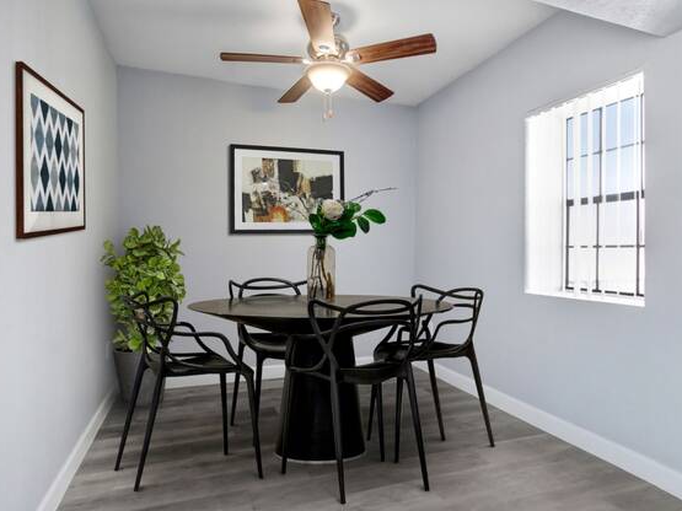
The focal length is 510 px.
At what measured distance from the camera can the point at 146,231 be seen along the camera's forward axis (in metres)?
3.57

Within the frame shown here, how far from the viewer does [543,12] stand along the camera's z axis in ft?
10.0

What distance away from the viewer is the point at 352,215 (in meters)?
2.84

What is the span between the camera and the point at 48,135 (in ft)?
6.84

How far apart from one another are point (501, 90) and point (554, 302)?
60.4 inches

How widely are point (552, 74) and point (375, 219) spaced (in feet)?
4.77

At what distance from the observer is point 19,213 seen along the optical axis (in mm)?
1728

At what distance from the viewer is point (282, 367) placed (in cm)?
443

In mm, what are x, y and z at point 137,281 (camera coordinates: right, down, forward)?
(-1344, 174, 3304)

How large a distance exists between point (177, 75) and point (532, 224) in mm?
2953

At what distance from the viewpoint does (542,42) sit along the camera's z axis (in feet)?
10.5

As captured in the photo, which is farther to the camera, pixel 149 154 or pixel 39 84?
pixel 149 154

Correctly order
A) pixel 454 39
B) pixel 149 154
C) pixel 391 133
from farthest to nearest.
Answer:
pixel 391 133
pixel 149 154
pixel 454 39

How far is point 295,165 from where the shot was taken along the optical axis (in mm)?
4417

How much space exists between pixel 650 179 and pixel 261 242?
2.87 meters

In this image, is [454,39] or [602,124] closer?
[602,124]

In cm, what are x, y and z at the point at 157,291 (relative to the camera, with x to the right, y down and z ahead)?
(-123, 24, 337)

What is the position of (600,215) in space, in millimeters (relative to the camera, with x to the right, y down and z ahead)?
(1432, -221, 2843)

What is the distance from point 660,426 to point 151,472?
8.12 ft

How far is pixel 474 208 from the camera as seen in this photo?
3.92m

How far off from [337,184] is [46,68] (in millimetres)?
2760

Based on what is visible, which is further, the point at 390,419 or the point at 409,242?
the point at 409,242

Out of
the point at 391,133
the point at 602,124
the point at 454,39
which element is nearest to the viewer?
the point at 602,124
